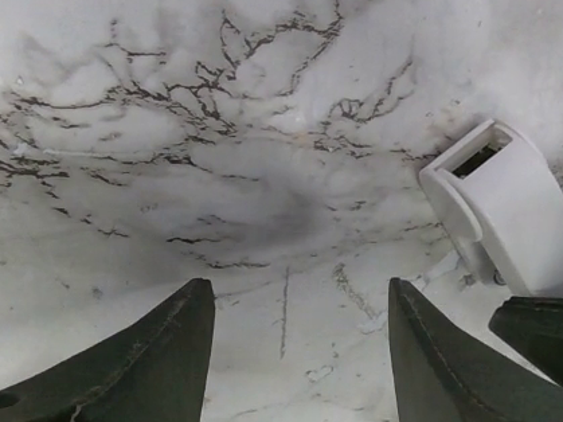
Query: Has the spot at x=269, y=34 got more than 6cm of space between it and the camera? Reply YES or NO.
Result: YES
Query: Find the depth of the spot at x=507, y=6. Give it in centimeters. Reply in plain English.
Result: The camera sees the spot at x=507, y=6 at a depth of 15.9cm.
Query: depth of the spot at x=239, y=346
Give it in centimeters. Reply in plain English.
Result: From the lens, the spot at x=239, y=346 is about 17.6cm away.
